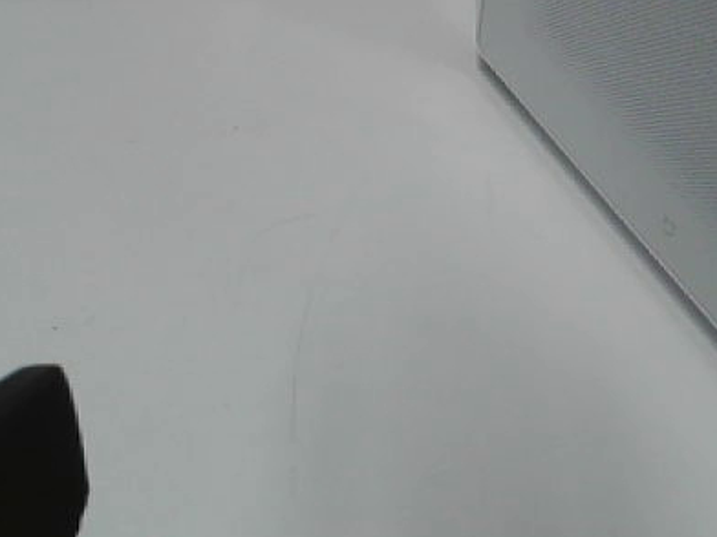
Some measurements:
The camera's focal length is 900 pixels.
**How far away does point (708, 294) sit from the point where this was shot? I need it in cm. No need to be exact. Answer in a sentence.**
Along the camera's viewing axis, point (708, 294) is 42 cm out.

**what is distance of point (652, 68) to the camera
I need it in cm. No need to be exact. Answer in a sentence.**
Relative to the camera, point (652, 68) sits at a depth of 39 cm.

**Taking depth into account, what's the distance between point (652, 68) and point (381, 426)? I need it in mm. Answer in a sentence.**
The 3D distance between point (652, 68) and point (381, 426) comes to 199 mm.

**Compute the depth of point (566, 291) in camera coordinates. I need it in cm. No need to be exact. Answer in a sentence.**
Looking through the camera, point (566, 291) is about 44 cm away.

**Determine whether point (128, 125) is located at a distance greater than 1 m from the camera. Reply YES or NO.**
NO.

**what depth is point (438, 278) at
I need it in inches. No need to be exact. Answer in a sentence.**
In this image, the depth of point (438, 278) is roughly 18 in.

